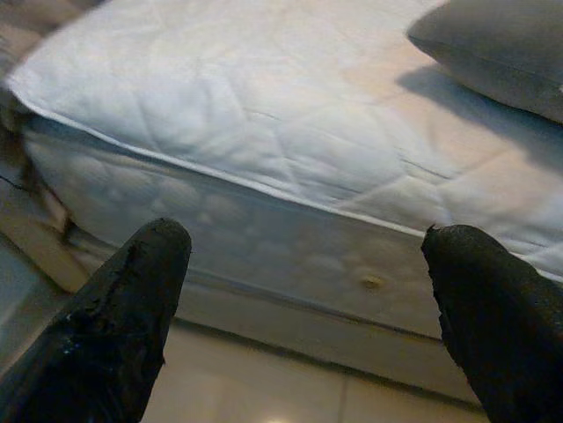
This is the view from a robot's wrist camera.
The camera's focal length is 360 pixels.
Which is nearer to the camera, would you say: pixel (474, 245) or the grey cushion located at (501, 45)? Reply in plain English. The closer one is pixel (474, 245).
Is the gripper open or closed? It is open.
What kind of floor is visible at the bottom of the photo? It is a pale, shiny tiled floor.
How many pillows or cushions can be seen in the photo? There is one.
between pixel (491, 322) and pixel (47, 68) which is further from camera
Reply in plain English. Pixel (47, 68) is deeper.
How far off is pixel (357, 73) from whoever took this picture? Reply in plain English. It's roughly 17.7 in from the lens.
what is distance of pixel (544, 187) to the camera
Reply in plain English. Depth: 14.2 in.
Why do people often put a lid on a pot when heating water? A lid keeps the heat in, so the water boils sooner.
